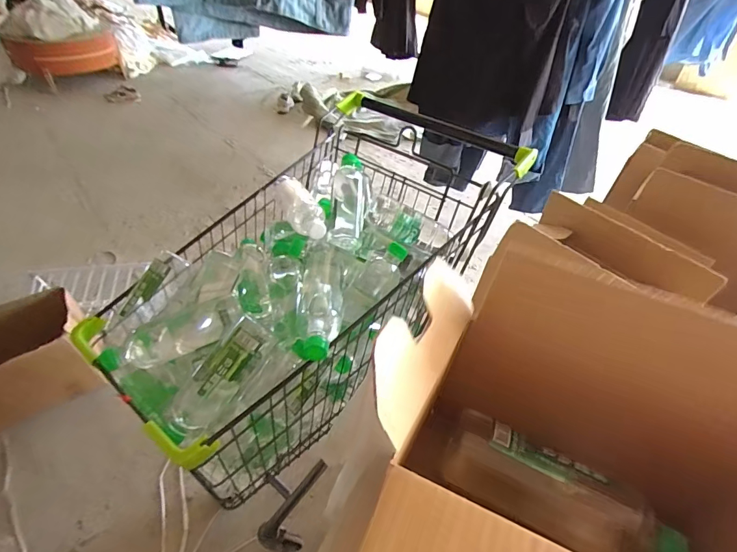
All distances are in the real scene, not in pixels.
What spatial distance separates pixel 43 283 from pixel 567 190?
222.2 centimetres

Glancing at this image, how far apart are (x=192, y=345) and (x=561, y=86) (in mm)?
1472

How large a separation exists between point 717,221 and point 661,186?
9.9cm

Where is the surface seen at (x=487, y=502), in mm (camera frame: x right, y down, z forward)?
(112, 213, 366)

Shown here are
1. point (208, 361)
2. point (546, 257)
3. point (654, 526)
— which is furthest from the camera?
point (208, 361)

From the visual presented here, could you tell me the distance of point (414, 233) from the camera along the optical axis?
0.75 metres

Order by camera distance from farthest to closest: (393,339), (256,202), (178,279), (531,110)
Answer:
1. (531,110)
2. (256,202)
3. (178,279)
4. (393,339)

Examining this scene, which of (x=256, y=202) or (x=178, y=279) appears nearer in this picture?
(x=178, y=279)

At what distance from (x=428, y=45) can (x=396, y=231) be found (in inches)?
41.16

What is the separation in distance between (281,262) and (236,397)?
0.800 feet

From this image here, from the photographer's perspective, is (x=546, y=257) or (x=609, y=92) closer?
(x=546, y=257)

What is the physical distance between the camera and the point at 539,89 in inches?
53.95

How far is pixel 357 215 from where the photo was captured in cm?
74.0

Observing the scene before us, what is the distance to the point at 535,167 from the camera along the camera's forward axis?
1.65 m

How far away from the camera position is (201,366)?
22.18 inches

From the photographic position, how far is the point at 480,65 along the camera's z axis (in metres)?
1.43

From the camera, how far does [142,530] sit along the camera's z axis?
42.36 inches

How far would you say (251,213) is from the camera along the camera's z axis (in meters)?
0.80

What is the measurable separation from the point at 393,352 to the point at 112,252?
2089mm

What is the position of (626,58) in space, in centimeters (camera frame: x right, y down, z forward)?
(117.8, -99.1, 178.1)

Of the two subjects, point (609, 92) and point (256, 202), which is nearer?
point (256, 202)

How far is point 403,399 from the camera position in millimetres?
223

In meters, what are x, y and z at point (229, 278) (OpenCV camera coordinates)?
(-0.242, 0.004, 0.682)
